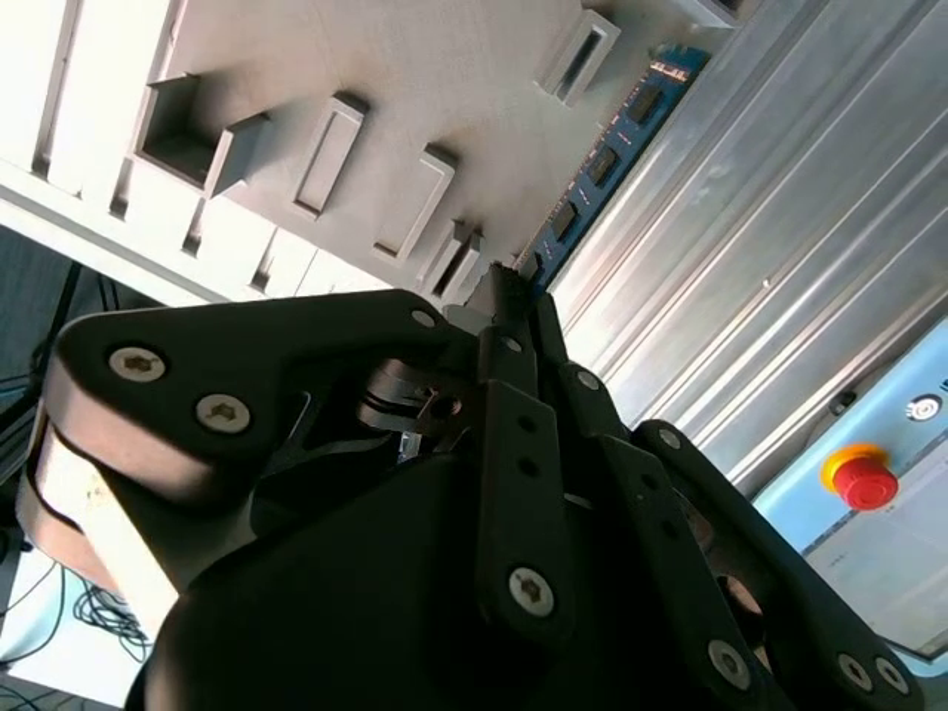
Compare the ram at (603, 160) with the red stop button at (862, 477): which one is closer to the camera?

the ram

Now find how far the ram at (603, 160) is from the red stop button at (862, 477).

~0.264 m

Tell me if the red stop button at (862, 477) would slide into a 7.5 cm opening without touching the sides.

yep

